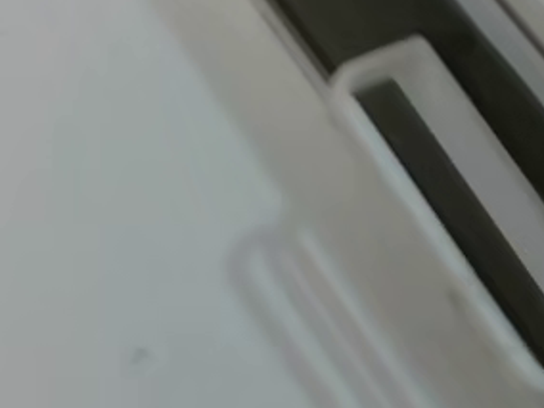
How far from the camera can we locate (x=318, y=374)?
1.080 feet

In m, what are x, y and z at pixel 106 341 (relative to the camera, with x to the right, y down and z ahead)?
(-0.044, 0.037, 0.325)

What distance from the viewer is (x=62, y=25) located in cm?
38.0

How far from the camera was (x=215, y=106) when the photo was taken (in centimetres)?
37.0

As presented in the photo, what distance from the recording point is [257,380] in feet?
1.069

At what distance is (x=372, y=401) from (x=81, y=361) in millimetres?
80

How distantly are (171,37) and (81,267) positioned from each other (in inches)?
3.46

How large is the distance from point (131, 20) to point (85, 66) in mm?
23

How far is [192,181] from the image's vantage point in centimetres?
35.3

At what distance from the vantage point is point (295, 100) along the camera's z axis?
0.376 metres

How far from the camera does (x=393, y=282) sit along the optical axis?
0.347m

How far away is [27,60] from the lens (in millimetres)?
373

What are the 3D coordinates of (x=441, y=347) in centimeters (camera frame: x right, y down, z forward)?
(5.0, 4.2, 34.1)

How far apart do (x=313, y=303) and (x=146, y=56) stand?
99mm

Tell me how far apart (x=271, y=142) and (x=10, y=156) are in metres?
0.076

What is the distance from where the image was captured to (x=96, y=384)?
320 millimetres

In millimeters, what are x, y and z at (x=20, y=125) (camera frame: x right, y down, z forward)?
(-74, -23, 360)

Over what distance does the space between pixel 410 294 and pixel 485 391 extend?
3.6cm
